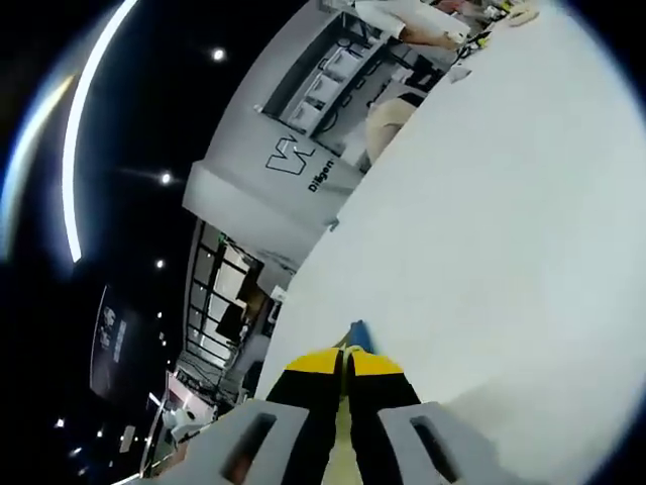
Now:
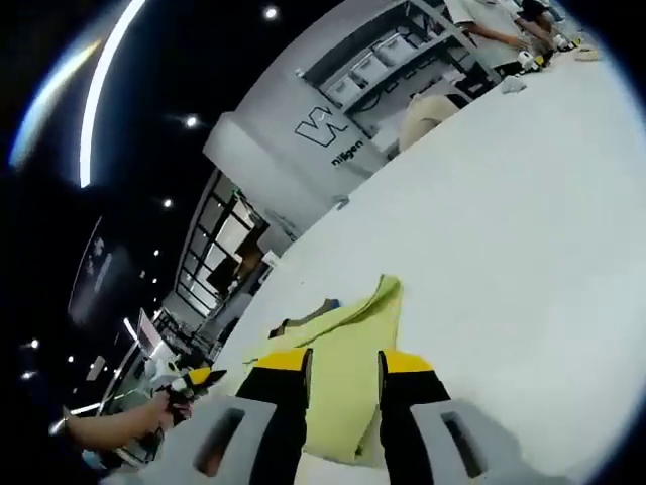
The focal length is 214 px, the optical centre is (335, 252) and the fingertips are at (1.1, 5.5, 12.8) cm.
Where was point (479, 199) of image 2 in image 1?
[458, 191]
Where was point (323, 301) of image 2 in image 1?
[349, 326]
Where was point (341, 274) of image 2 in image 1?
[351, 293]
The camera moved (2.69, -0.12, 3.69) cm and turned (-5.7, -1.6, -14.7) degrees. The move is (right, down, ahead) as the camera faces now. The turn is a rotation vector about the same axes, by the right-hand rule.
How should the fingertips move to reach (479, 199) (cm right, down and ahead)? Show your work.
Match in image 1: (458, 191)
Lens distortion: too large to triangulate
Depth ≈ 21.6 cm
Right of the camera ≈ 17.9 cm
Down from the camera ≈ -6.7 cm
Offset = (right, down, depth) - fingertips = (17.9, -6.7, 21.6) - (1.1, 5.5, 12.8) = (16.8, -12.2, 8.8) cm
Is that point where the fingertips would close? no
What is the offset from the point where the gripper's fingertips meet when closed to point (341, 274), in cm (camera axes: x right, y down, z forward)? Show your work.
Match in image 1: (351, 293)
Lens distortion: small
With the camera's turn undone = (351, 293) rotated by (5.7, 1.6, 14.7) degrees = (349, 275)
Parallax in x = 349 - 341 = 8 px, too small to triangulate
Depth ≈ 38.3 cm
Right of the camera = (x - centre x) · depth / focal length = (341 - 335) · 38.3 / 214 = 1.1 cm
Down from the camera = (y - centre y) · depth / focal length = (274 - 252) · 38.3 / 214 = 3.9 cm
Offset = (right, down, depth) - fingertips = (1.1, 3.9, 38.3) - (1.1, 5.5, 12.8) = (0.0, -1.6, 25.5) cm
Is that point where the fingertips would close? no
